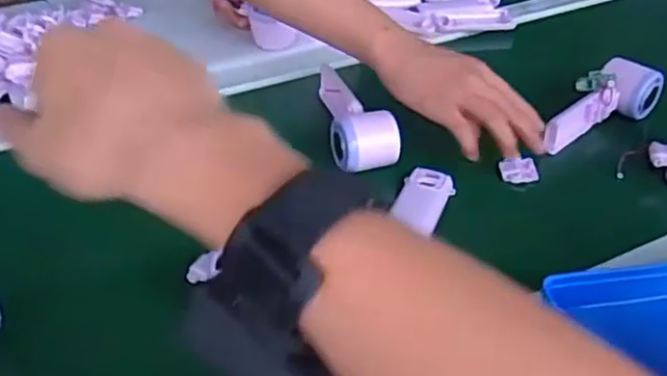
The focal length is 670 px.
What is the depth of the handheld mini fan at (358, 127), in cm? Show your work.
Edge pixels: (329, 65), (353, 172)
Actual span ≈ 11.5 cm
Apparent span = √((353 − 329)² + (172 − 65)²) = 110 px
Distance = focal length × actual span / apparent span = 670 × 11.5 / 110 = 70.0 cm
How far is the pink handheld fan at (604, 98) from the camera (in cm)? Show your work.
Edge pixels: (545, 127), (664, 78)
Actual span ≈ 13.8 cm
Apparent span = √((664 − 545)² + (127 − 78)²) = 129 px
Distance = focal length × actual span / apparent span = 670 × 13.8 / 129 = 71.7 cm
